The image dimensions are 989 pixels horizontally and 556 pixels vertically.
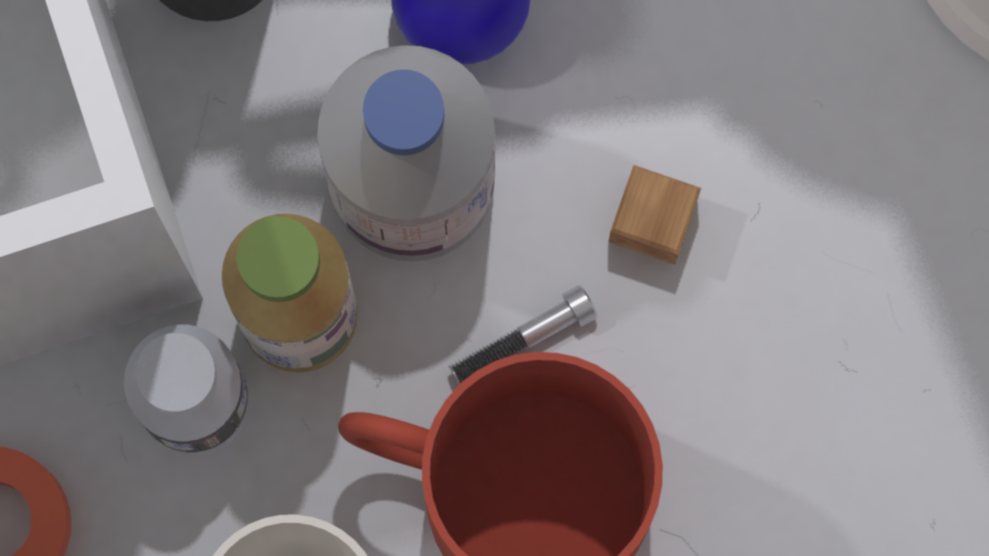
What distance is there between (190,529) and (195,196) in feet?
0.446

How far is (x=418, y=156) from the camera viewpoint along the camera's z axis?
1378mm

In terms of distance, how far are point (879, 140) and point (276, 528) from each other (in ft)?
0.997

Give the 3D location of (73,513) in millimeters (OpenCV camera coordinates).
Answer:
(-170, 95, 1487)

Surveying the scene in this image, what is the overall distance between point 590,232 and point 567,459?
0.094 meters

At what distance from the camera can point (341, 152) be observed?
1.394 meters

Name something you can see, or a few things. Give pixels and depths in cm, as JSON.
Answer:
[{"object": "block", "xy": [654, 215], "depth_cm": 147.6}]

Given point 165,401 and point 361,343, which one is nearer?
point 165,401

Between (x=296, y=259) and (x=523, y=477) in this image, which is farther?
(x=523, y=477)

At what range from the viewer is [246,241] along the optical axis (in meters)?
1.352

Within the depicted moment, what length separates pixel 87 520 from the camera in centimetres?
148.6

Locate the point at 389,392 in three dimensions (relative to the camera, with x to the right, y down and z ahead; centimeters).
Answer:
(-4.3, 4.6, 149.4)

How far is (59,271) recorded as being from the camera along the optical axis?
4.402 ft

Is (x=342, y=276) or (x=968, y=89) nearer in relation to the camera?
(x=342, y=276)

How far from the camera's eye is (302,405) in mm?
1493

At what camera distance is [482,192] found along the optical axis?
1.437 meters

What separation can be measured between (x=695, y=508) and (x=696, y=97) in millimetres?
169

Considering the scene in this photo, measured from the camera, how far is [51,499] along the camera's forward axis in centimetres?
146.8
